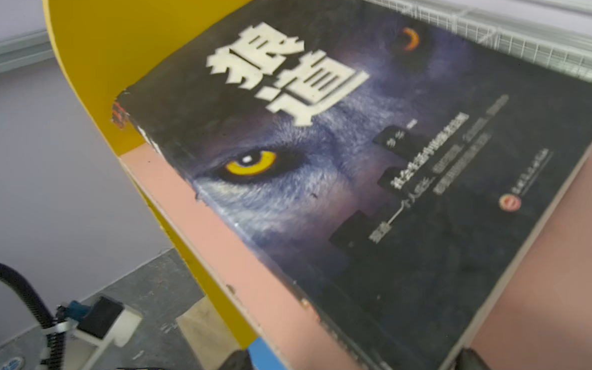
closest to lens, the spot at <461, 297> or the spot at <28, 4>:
The spot at <461, 297>
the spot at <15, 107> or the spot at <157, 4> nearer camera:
The spot at <157, 4>
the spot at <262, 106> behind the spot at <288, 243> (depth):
1.9 inches
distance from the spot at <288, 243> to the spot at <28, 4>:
21.7 inches
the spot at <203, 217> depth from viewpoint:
6.8 inches
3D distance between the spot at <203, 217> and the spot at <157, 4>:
4.6 inches
